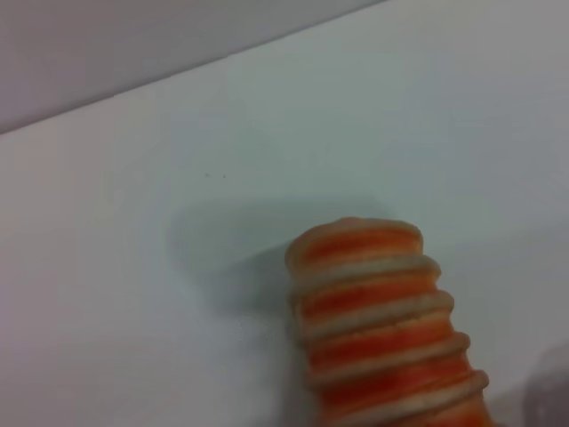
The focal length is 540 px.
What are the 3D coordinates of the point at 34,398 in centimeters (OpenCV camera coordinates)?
(-10.0, 7.5, 22.4)

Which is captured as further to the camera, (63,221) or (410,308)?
(63,221)

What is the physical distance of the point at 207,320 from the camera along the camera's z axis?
23.4 cm

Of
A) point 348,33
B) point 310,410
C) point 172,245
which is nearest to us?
point 310,410

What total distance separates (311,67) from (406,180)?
3.17 inches

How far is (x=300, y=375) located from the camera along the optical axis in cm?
22.3

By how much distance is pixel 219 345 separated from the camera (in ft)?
0.753

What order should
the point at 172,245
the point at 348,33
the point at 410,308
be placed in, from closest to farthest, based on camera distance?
the point at 410,308 < the point at 172,245 < the point at 348,33

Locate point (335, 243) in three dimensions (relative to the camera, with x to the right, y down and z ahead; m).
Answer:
(0.021, 0.010, 0.200)

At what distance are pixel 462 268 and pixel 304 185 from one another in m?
0.080

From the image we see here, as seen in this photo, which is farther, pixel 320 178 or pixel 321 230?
pixel 320 178

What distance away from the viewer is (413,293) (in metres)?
0.192

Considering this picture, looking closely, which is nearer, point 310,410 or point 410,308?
point 410,308

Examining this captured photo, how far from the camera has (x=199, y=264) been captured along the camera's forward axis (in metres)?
0.245

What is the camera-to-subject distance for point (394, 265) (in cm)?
19.5

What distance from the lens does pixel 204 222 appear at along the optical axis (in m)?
0.253

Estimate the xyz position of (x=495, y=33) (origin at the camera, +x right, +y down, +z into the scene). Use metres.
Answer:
(0.115, -0.097, 0.290)

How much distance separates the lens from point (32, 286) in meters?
0.244

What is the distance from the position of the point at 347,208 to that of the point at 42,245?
14.2 centimetres

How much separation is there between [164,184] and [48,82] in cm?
7.2

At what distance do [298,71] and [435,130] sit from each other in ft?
0.252

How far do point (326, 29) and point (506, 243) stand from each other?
0.146m

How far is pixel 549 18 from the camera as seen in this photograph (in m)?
0.293
